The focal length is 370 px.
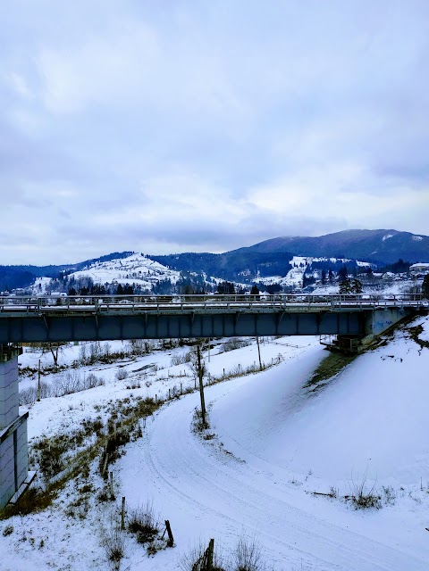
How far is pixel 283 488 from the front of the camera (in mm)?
18109

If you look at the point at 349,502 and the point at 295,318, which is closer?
the point at 349,502

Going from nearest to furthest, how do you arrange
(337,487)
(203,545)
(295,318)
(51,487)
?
(203,545) → (337,487) → (51,487) → (295,318)

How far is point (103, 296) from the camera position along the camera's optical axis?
74.5 ft

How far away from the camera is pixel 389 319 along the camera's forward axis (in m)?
28.8

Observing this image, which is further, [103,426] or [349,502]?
[103,426]

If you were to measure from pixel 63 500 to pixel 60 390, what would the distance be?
1582 inches

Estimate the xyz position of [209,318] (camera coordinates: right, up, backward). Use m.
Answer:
(-0.35, -2.29, -25.75)

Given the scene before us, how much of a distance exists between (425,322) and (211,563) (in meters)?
23.0

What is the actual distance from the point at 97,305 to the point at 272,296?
11447 mm

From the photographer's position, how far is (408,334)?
26938 mm

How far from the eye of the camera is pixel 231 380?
4641 cm

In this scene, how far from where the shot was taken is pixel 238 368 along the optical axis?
57.6 metres

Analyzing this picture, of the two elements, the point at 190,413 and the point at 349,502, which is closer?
the point at 349,502

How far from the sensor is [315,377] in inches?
1136

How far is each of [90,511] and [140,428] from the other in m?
12.1

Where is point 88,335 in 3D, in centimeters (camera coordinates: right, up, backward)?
(-823, -331, -2400)

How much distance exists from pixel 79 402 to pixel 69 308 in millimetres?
24195

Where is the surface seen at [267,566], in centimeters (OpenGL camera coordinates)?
(181, -962, -1250)

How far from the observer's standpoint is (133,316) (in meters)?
24.6

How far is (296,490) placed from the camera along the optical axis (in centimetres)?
1773

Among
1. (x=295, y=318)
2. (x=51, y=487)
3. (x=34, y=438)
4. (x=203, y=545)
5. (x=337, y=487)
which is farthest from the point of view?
(x=34, y=438)

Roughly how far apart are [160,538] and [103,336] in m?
12.7
